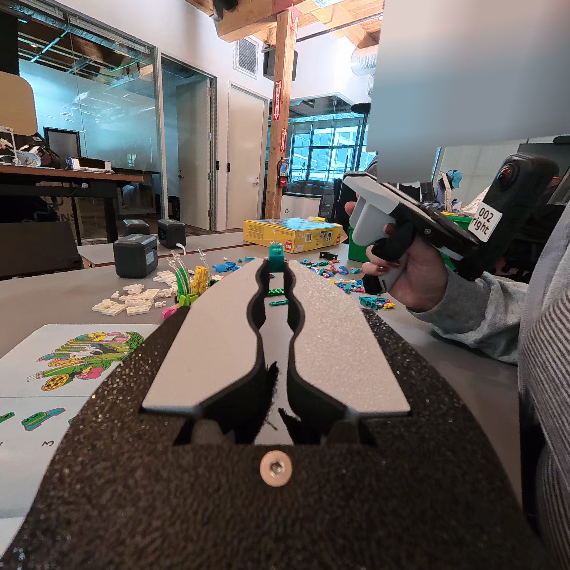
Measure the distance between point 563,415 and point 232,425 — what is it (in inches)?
6.99

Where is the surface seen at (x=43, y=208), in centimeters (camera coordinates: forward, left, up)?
(132.3, 125.2, 39.9)

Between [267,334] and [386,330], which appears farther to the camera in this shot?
[267,334]

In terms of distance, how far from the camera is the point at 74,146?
2055 mm

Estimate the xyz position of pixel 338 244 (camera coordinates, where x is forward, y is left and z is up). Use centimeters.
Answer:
(88.7, -17.1, 13.4)

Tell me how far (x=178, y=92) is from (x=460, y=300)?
16.265 ft

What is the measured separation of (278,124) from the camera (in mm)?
3621

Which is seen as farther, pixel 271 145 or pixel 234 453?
pixel 271 145

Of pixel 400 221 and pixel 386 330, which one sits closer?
pixel 386 330

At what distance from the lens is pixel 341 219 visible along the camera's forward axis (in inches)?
87.41

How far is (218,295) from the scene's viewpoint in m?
0.099

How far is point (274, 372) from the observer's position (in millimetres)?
249

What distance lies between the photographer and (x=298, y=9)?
3.201 meters

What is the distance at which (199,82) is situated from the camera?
163.74 inches

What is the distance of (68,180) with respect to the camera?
144.5 cm

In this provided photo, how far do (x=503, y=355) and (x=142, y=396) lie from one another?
1.186 ft

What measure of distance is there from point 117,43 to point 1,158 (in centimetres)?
295.9
